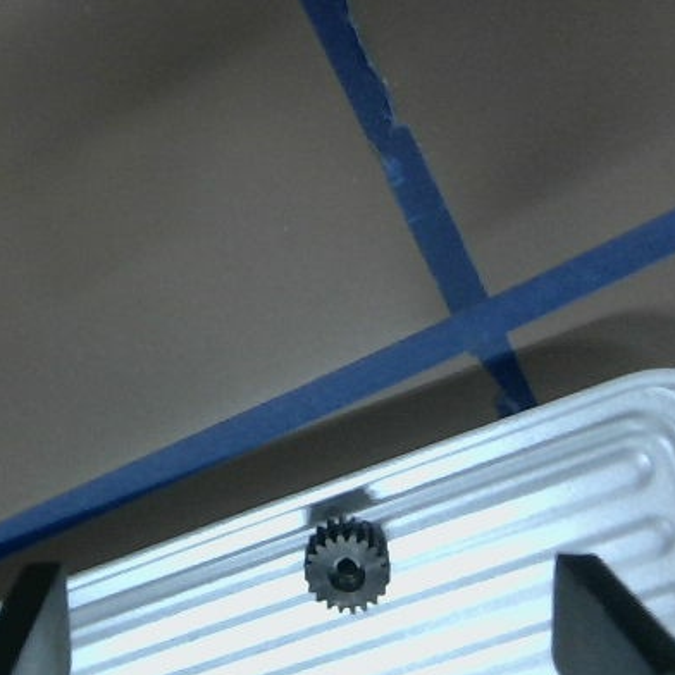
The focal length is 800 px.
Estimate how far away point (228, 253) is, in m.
0.201
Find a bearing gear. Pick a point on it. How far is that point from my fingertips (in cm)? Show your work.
Where the fingertips would meet: pixel (305, 577), depth ≈ 16.0 cm
Bearing gear: pixel (348, 569), depth ≈ 20.4 cm
Forward = object depth - fingertip depth = 20.4 - 16.0 = 4.4 cm
Right of the fingertips ≈ 1.4 cm
Down from the fingertips ≈ 1.3 cm
Total distance = √(forward² + right² + down²) = √(4.4² + 1.4² + 1.3²) = 4.8 cm
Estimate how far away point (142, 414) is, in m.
0.212
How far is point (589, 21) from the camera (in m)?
0.182
